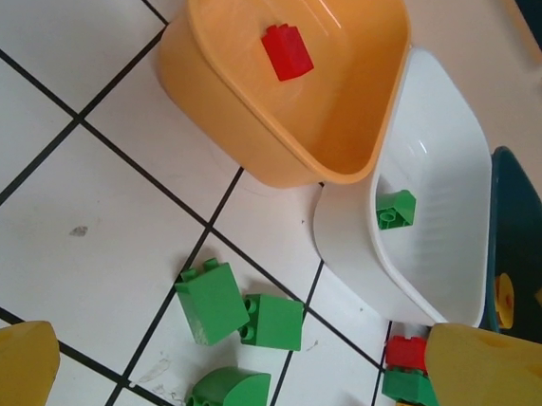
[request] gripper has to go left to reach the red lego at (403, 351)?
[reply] no
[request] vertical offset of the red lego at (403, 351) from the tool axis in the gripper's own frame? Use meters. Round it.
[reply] 0.18 meters down
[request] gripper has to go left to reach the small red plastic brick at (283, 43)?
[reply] no
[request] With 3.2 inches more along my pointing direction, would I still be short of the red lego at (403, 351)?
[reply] yes
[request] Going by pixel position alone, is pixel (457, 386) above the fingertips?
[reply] no
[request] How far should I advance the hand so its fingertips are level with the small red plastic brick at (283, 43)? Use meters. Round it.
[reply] 0.26 meters
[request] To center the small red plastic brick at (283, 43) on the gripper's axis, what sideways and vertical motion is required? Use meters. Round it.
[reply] 0.03 meters right, then 0.05 meters up
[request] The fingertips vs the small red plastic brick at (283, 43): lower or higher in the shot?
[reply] lower
